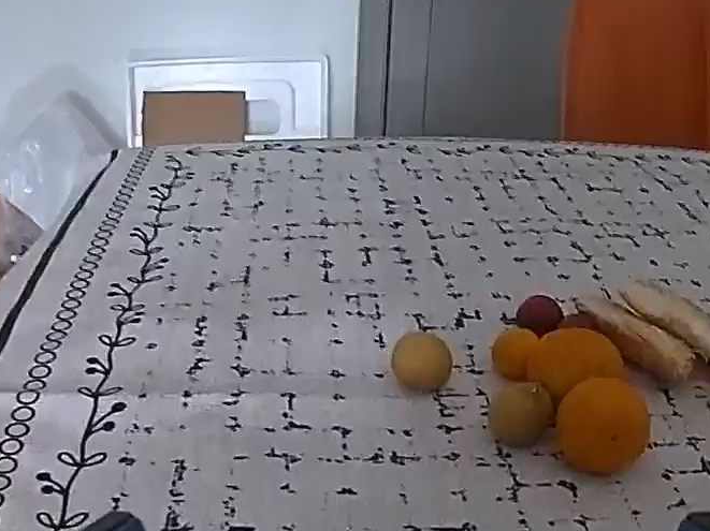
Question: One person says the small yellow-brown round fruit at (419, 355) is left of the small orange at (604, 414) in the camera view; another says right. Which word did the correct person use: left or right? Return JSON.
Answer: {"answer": "left"}

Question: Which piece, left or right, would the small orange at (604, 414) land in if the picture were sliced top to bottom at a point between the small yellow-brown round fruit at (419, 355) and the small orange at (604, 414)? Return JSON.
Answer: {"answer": "right"}

